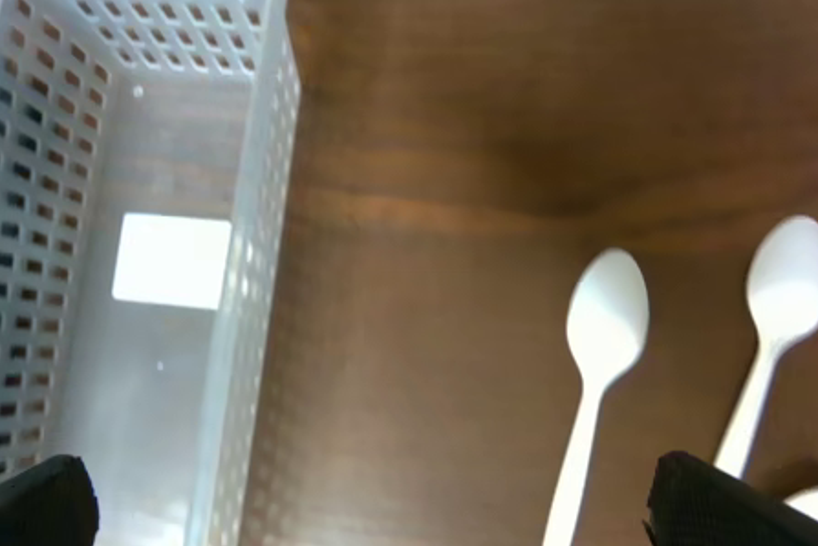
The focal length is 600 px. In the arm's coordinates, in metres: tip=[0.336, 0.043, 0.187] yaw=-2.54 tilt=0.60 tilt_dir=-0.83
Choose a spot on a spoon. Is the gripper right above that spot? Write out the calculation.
Spoon: pixel (608, 319)
Spot straight below the gripper: (398, 423)
Offset right in the image ≈ 0.100 m
Offset up in the image ≈ 0.050 m
Image right, in the arm's axes = (cos(yaw), sin(yaw)) = (cos(-2.54), sin(-2.54)) = (-0.824, -0.566)
Image up, in the arm's axes = (-sin(yaw), cos(yaw)) = (0.566, -0.824)
Move = offset right × image right + offset up × image up = 0.100 × (-0.824, -0.566) + 0.050 × (0.566, -0.824) = (-0.054, -0.098) m
Target = tip + move = (0.336, 0.043) + (-0.054, -0.098) = (0.282, -0.055) m
Distance to move = √((-0.054)² + (-0.098)²) = 0.112 m
Lined up (within 0.02 m)? 0.112 ≥ 0.02, so no
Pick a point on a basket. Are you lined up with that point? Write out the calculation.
Basket: pixel (86, 356)
Spot straight below the gripper: (398, 423)
Offset right in the image ≈ -0.162 m
Offset up in the image ≈ 0.031 m
Image right, in the arm's axes = (cos(yaw), sin(yaw)) = (cos(-2.54), sin(-2.54)) = (-0.824, -0.566)
Image up, in the arm's axes = (-sin(yaw), cos(yaw)) = (0.566, -0.824)
Move = offset right × image right + offset up × image up = -0.162 × (-0.824, -0.566) + 0.031 × (0.566, -0.824) = (0.151, 0.066) m
Target = tip + move = (0.336, 0.043) + (0.151, 0.066) = (0.487, 0.109) m
Distance to move = √(0.151² + 0.066²) = 0.165 m
Lined up (within 0.02 m)? 0.165 ≥ 0.02, so no
